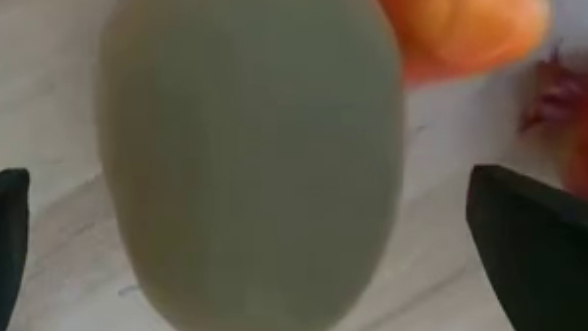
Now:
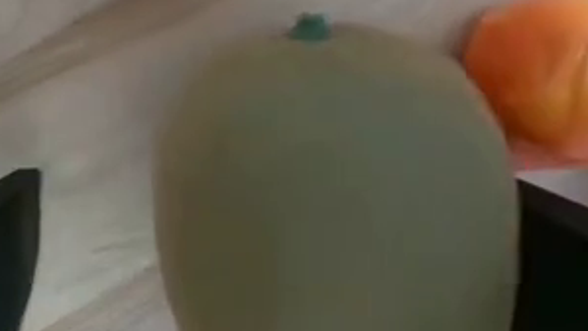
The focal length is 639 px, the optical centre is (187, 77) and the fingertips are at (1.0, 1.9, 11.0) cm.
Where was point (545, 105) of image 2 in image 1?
[433, 18]
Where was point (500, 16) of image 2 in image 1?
out of view
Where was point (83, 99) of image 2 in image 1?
[32, 18]
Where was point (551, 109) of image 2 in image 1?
[438, 22]
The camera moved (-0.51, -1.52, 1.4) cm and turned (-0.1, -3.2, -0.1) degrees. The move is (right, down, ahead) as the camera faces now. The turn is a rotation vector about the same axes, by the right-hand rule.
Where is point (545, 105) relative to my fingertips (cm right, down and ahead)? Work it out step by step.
In image 1: (433, 18)
Lens distortion: small
Without the rotation = (433, 18) rotated by (0.1, 3.2, 0.1) degrees = (475, 16)
Disparity in y = 16 - 105 = -89 px
Pixels from centre = 16 - 77 = -61 px
Depth = (focal length × move down - pixels from centre × move ahead) / disparity = (639 × (-1.52) - (-61) × 1.4) / (-89) = (-971.28 - (-85.4)) / (-89) = -885.88 / (-89) = 10.0 cm
Right of the camera = (x - centre x) × depth / focal length = (545 - 187) × 10.0 / 639 = 5.6 cm
Down from the camera = (y - centre y) × depth / focal length = (105 - 77) × 10.0 / 639 = 0.4 cm
Offset = (right, down, depth) - fingertips = (5.6, 0.4, 10.0) - (1.0, 1.9, 11.0) = (4.6, -1.5, -1.0) cm
Between the fingers? maybe
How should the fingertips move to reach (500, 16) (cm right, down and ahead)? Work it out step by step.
In image 1: out of view, so can't triangulate
Estimated depth ≈ 10.9 cm
Right of the camera = (x - centre x) × depth / focal length = (500 - 187) × 10.9 / 639 = 5.3 cm
Down from the camera = (y - centre y) × depth / focal length = (16 - 77) × 10.9 / 639 = -1.0 cm
Offset = (right, down, depth) - fingertips = (5.3, -1.0, 10.9) - (1.0, 1.9, 11.0) = (4.3, -2.9, -0.1) cm
Between the fingers? no
